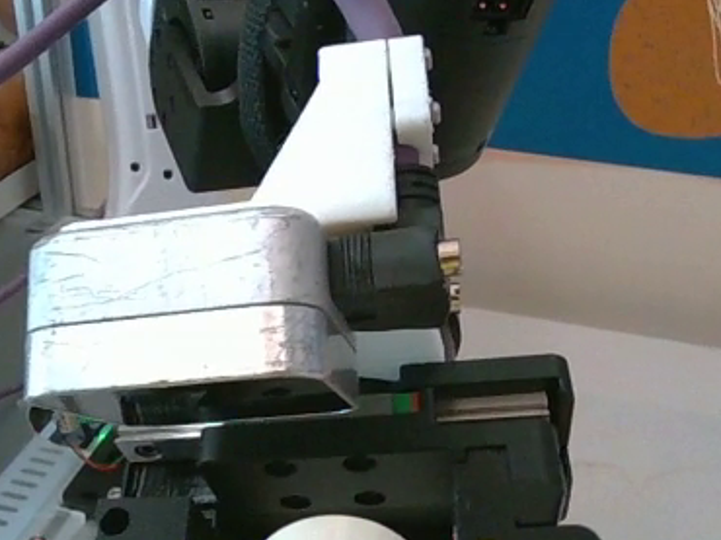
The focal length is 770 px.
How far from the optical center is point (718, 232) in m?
0.716

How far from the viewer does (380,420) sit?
0.477ft

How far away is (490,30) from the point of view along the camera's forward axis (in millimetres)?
163

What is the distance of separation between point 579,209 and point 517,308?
0.119 metres

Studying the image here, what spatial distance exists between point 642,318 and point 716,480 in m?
0.261

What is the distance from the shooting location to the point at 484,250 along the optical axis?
76.3 centimetres

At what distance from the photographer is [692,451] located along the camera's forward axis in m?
0.549

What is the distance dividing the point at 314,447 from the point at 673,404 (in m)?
0.529

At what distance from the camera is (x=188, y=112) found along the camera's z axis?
23.2 centimetres

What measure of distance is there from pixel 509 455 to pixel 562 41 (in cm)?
59.2

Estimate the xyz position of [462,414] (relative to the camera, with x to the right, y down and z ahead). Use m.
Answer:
(0.020, 0.028, 0.149)

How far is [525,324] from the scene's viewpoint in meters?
0.695

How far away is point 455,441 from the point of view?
0.142m

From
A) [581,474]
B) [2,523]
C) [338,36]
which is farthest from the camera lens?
[581,474]

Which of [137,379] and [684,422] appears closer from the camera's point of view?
[137,379]

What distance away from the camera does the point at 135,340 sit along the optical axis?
9.7 centimetres

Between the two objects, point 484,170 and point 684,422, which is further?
point 484,170

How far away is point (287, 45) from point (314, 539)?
0.133m

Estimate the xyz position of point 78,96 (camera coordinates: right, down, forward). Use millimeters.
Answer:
(-279, -171, 760)

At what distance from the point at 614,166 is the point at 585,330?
149 millimetres

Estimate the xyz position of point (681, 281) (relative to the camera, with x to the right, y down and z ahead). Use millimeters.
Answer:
(304, 12, 740)

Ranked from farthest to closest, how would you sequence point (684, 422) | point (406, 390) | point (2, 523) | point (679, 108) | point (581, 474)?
point (679, 108) > point (684, 422) > point (581, 474) > point (2, 523) > point (406, 390)

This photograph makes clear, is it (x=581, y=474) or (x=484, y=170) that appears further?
(x=484, y=170)
